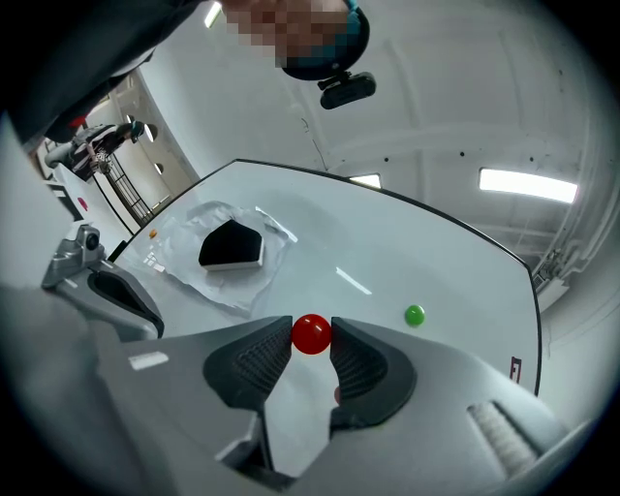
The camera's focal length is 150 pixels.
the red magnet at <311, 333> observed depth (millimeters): 101
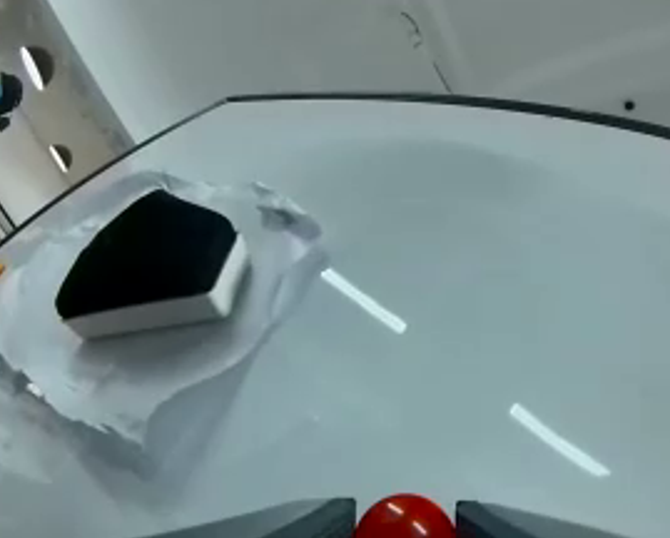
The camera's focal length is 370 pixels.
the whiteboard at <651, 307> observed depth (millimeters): 130
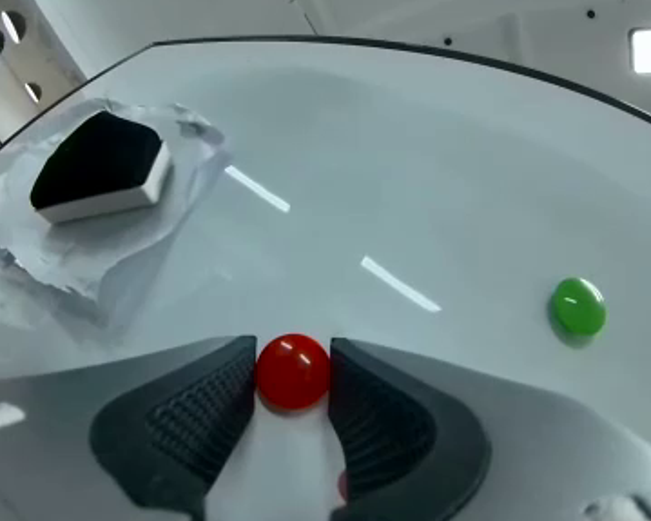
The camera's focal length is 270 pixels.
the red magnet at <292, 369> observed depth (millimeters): 112
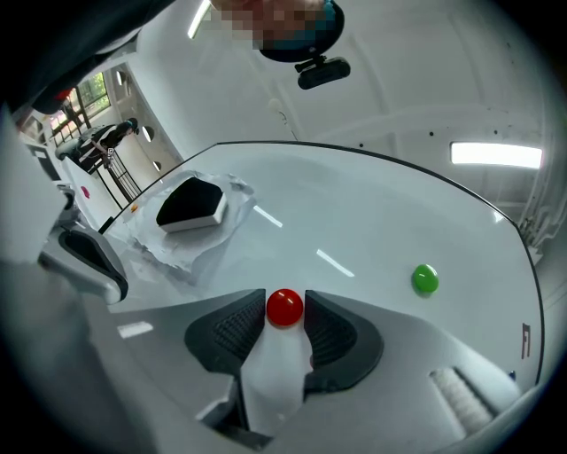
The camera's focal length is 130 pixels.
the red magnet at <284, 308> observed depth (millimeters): 104
